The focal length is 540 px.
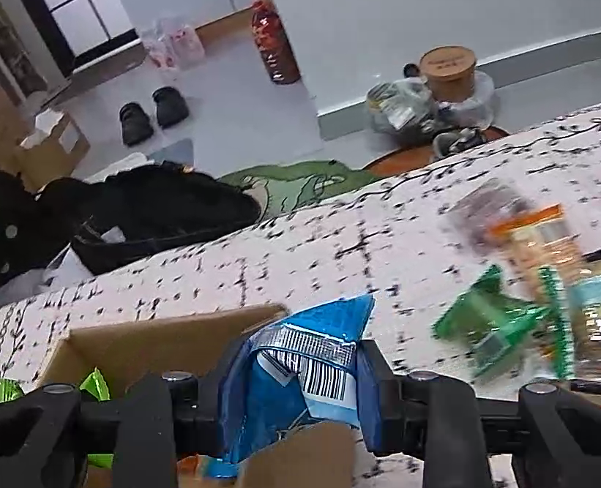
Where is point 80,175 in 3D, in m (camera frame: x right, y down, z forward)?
(-0.803, -0.243, 1.877)

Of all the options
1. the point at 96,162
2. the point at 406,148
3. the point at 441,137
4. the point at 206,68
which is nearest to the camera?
the point at 441,137

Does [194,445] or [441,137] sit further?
[441,137]

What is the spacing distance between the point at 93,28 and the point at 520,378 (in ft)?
10.639

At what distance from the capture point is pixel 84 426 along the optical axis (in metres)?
0.087

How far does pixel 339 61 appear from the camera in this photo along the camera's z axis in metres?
1.361

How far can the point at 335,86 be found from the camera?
1410 millimetres

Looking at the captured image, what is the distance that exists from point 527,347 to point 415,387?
211 mm

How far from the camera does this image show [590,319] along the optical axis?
24.3cm

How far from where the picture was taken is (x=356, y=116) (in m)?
1.406

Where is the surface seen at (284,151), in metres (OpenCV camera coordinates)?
(-0.045, -0.257, 1.500)

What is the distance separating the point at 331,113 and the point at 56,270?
805mm

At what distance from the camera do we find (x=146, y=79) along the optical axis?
2.431 metres

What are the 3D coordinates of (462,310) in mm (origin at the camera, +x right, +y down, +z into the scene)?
(92, 38, 302)

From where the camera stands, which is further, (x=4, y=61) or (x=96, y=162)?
(x=4, y=61)

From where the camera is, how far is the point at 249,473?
0.630ft

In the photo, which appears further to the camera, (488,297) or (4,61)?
(4,61)

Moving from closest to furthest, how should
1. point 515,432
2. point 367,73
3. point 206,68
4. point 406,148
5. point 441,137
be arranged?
point 515,432 → point 441,137 → point 406,148 → point 367,73 → point 206,68

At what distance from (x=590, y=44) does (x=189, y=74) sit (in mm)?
1605

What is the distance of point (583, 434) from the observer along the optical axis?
78 millimetres

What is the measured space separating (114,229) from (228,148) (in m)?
0.636

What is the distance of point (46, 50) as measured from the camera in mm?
2894

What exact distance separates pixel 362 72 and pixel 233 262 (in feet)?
3.491
